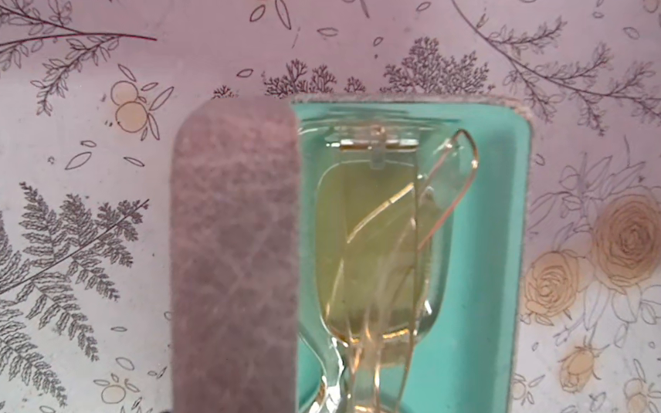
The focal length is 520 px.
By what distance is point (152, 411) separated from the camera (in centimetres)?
18.6

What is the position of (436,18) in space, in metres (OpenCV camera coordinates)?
(0.038, -0.065, 0.193)

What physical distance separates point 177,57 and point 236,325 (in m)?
0.118

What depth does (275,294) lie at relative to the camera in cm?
6.9

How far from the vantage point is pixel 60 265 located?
0.164 m

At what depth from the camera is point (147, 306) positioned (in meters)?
0.177

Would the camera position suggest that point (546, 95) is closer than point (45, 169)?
No

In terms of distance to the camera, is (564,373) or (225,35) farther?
(564,373)

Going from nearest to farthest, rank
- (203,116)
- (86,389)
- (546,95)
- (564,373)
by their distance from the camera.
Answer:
(203,116) < (86,389) < (546,95) < (564,373)

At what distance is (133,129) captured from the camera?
0.533 feet

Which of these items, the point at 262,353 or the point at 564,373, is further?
the point at 564,373

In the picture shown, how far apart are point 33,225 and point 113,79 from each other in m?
0.052

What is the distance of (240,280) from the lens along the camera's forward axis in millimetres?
67

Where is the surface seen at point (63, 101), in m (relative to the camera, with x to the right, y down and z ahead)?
(-0.086, -0.031, 0.153)

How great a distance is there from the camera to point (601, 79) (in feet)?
0.738

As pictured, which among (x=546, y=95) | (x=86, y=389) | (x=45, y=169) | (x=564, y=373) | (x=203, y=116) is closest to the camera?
(x=203, y=116)

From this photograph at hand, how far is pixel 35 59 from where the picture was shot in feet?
0.482

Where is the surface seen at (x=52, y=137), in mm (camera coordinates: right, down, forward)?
(-90, -21, 154)

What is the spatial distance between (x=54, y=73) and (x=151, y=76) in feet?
0.100

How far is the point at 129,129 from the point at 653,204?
220 mm

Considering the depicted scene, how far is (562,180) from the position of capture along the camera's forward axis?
228 mm

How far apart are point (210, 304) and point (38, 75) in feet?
0.400

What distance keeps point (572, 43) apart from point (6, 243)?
0.220 meters
